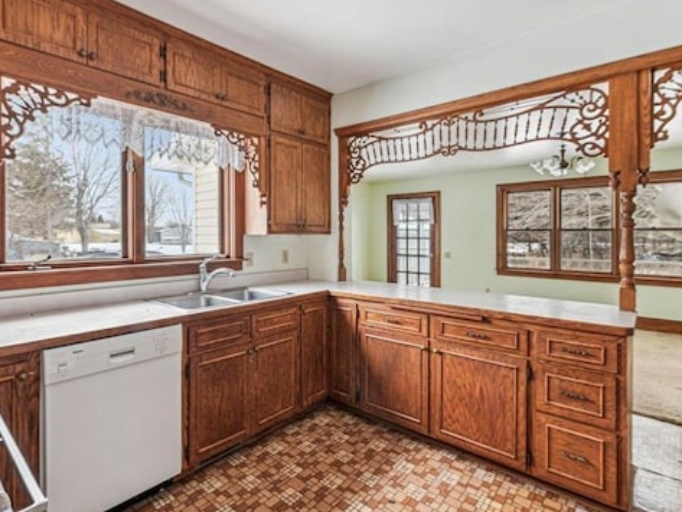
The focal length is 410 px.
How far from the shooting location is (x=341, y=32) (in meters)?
2.48

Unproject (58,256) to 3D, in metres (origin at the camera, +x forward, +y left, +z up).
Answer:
(2.22, 1.64, 0.00)

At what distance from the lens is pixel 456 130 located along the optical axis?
3289mm

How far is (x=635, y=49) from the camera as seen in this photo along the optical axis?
2.29 metres

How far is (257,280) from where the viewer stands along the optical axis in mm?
3335

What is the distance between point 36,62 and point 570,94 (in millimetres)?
2927

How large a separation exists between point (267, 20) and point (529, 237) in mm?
5497

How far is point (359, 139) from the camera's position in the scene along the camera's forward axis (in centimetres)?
352

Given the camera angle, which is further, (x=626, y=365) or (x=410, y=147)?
(x=410, y=147)

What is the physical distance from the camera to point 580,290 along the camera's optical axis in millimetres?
6201

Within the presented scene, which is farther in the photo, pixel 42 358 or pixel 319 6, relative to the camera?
pixel 319 6

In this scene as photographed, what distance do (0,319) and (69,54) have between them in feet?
4.46

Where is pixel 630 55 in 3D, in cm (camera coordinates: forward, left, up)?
(231, -152, 106)

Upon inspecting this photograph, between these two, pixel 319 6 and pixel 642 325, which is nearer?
pixel 319 6

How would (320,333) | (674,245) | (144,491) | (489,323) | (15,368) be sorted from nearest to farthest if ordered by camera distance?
1. (15,368)
2. (144,491)
3. (489,323)
4. (320,333)
5. (674,245)

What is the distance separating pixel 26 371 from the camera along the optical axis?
5.01ft

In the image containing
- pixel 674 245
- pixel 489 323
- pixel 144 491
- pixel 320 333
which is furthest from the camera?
pixel 674 245

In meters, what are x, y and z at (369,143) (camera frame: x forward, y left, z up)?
(3.48, -0.23, 0.95)

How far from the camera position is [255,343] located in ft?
8.21

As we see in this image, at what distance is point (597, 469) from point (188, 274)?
2.59 m

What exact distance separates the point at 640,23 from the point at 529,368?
6.20ft

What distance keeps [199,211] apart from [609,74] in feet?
8.91

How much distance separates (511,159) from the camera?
591 cm
